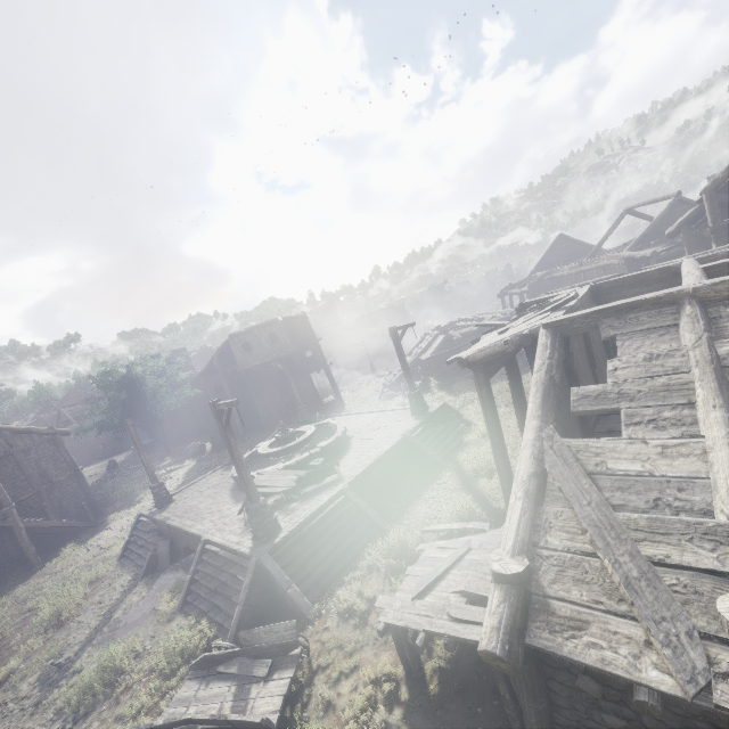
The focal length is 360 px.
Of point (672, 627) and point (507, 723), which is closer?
point (672, 627)

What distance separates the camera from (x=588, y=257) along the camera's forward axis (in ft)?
100

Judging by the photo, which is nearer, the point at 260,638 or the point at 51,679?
the point at 260,638

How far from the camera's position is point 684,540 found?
4395 millimetres

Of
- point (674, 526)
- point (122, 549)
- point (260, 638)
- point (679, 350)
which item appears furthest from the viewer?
point (122, 549)

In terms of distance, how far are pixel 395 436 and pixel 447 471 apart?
2.84m

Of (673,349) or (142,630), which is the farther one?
(142,630)

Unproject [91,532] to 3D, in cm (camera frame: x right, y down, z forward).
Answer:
(-1717, 1057, 2294)

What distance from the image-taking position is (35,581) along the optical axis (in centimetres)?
1859

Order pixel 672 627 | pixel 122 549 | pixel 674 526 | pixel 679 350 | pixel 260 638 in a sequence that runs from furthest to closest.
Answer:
1. pixel 122 549
2. pixel 260 638
3. pixel 679 350
4. pixel 674 526
5. pixel 672 627

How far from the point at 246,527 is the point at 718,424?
13.2 metres

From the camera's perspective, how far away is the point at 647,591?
14.0ft

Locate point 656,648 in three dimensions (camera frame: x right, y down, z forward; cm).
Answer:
(315, 307, 393)

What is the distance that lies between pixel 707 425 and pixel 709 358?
1.24 m

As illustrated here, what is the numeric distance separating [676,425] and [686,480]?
916 millimetres

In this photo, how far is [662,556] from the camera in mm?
4422

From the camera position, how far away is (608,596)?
14.8 ft

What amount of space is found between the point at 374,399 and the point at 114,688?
2451 cm

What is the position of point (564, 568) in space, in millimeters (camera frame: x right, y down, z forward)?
(2736, 2798, 4988)

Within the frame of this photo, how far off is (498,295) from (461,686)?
4018cm

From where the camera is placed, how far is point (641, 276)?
1064 cm

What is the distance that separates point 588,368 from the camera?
9984 millimetres

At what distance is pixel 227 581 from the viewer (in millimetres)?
11375
